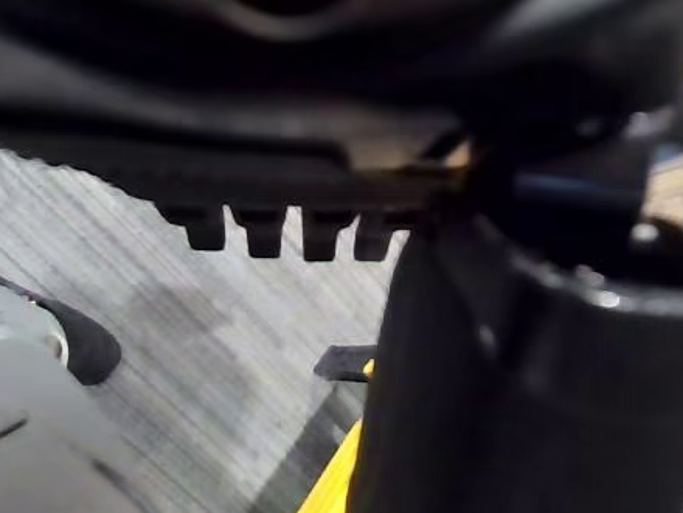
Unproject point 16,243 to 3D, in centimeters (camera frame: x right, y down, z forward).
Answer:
(-39.3, -1.6, 53.5)

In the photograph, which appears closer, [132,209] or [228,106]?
[228,106]

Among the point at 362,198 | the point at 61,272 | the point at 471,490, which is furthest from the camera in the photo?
the point at 61,272

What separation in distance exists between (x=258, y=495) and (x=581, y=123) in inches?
28.01

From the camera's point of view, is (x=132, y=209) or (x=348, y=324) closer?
(x=132, y=209)

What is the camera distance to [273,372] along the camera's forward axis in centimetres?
68.7

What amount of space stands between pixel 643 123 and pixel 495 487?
0.04 m

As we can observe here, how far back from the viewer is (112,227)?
23.19 inches

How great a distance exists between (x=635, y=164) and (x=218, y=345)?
2.109 ft

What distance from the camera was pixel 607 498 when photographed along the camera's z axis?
0.04 m

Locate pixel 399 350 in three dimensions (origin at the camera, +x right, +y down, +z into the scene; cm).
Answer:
(0.8, 1.3, 6.1)

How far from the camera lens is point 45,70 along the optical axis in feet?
0.15

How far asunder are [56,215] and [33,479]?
1.814 feet

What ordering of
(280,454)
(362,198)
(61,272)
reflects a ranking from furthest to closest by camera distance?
(280,454) > (61,272) > (362,198)

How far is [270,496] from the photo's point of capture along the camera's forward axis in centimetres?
65.8

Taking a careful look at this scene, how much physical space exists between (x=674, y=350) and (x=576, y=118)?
0.03 m

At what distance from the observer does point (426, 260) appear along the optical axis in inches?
2.44

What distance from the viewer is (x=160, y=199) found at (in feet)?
0.24

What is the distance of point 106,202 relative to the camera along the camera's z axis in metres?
0.59

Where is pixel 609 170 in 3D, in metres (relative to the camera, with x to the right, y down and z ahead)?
(0.029, -0.009, 0.055)

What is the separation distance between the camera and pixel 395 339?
64 mm

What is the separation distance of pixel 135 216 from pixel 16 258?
14.9 cm

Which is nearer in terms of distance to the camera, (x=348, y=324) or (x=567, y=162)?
(x=567, y=162)
